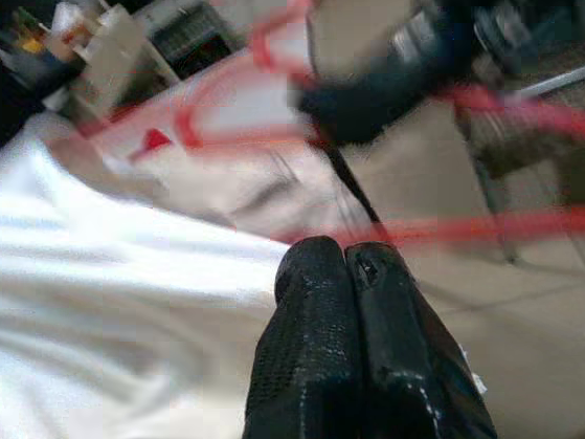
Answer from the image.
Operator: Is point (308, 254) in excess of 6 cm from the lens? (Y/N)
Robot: Y.
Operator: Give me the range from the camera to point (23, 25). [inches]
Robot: 45.6
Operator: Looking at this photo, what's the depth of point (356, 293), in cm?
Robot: 7.3
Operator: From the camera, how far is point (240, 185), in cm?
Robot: 35.5
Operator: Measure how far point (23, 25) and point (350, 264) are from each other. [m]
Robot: 1.400
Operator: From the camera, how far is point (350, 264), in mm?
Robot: 83
